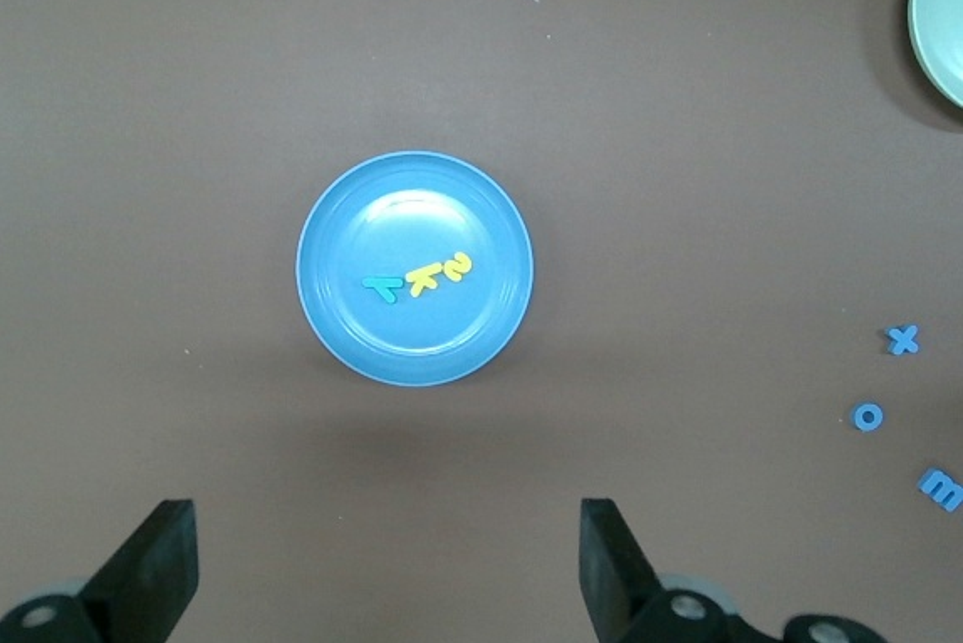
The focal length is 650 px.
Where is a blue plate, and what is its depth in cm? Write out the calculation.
Position in the image: (413, 261)
Opposite edges: (297, 268), (532, 268)
Span in the image = 532 - 297 = 235 px
Actual span ≈ 19.6 cm
Distance from the camera = focal length × actual span / span in the image = 650 × 19.6 / 235 = 54.2 cm
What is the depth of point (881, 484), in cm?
58.2
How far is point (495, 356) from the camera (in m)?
0.57
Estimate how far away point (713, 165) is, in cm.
55.9
